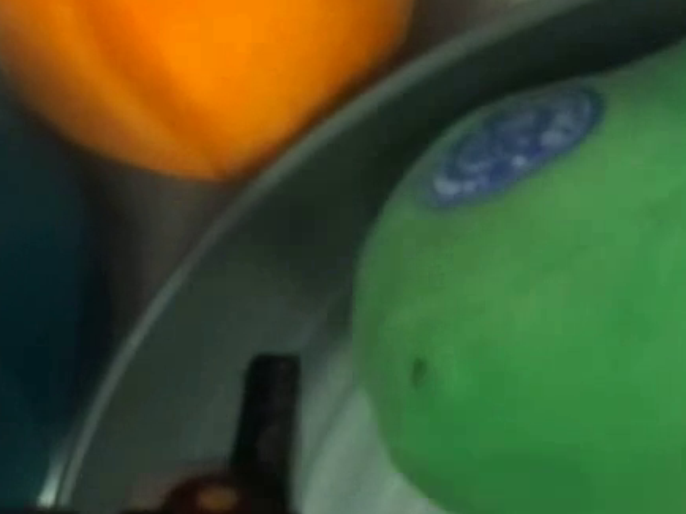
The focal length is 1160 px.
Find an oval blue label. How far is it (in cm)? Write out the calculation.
Location: (511, 143)
Edges: (428, 193), (596, 92)
Size in pixels = √((596 - 428)² + (193 - 92)²) = 196 px
True size ≈ 2.2 cm
Depth = focal length × true size / size in pixels = 1160 × 2.2 / 196 = 13.0 cm
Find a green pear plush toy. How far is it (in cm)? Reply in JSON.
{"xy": [674, 321], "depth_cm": 11.7}
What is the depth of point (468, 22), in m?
0.173
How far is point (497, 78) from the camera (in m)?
0.145
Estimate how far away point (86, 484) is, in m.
0.173
